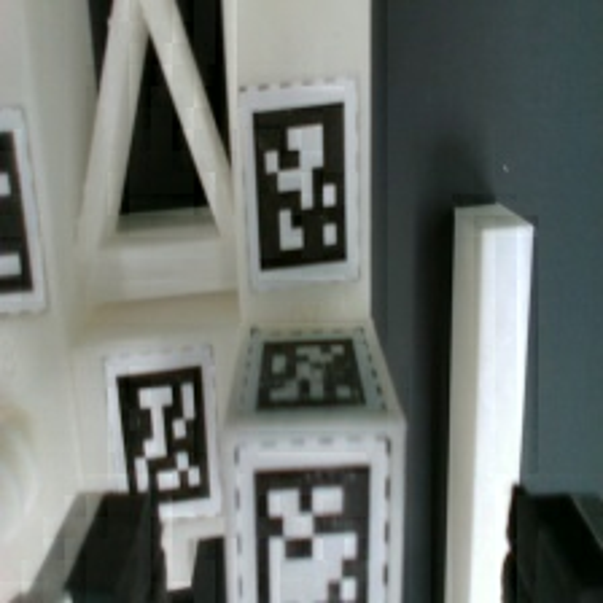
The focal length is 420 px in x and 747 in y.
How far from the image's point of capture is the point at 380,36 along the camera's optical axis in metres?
0.185

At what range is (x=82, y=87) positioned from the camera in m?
0.117

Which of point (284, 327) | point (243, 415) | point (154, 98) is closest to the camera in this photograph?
point (243, 415)

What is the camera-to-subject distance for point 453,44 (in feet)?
0.612

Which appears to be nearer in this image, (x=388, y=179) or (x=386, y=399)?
(x=386, y=399)

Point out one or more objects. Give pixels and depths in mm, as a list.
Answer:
- tagged block (318, 405): 81 mm

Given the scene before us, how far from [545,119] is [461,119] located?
0.125 ft

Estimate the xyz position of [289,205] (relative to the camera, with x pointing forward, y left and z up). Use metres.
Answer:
(0.099, 0.004, 0.012)

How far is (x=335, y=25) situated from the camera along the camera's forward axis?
94mm

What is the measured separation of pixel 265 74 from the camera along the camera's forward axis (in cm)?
9.5

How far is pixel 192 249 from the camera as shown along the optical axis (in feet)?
0.364

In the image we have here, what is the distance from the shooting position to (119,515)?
74 mm

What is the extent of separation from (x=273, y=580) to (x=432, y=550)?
0.172 metres

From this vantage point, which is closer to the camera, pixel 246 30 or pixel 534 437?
pixel 246 30

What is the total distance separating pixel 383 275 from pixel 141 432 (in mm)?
124

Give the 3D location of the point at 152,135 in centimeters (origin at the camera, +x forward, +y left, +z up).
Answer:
(18.4, 6.6, 3.9)

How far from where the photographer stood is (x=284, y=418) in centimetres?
7.8
